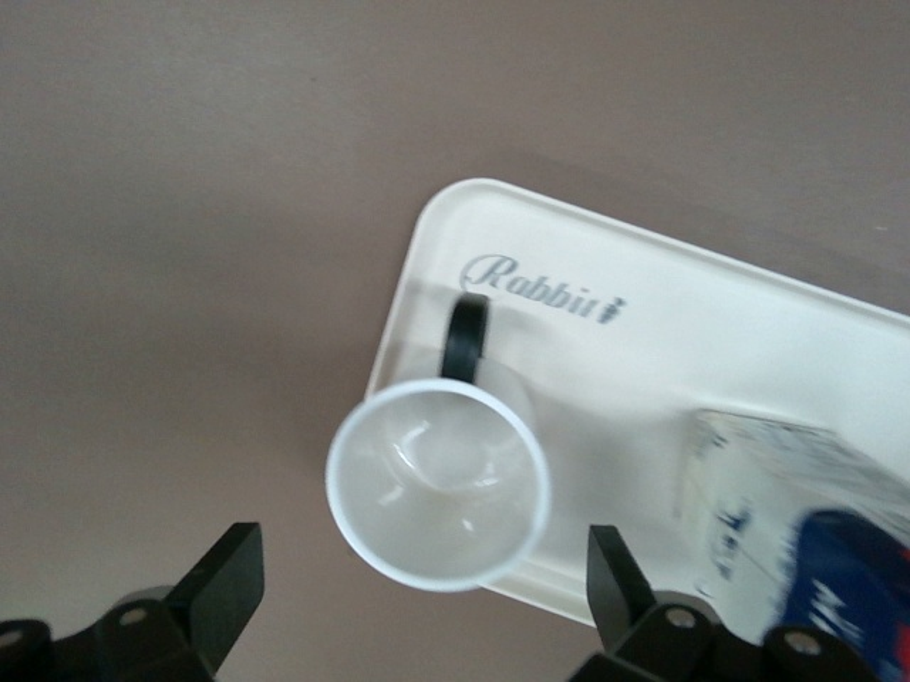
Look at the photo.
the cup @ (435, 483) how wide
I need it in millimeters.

Something like 120 millimeters.

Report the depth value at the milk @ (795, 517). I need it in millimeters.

I'd say 197 millimeters.

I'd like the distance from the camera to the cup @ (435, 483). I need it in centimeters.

32.3 centimeters.

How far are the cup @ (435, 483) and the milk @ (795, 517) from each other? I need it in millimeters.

Looks like 186 millimeters.

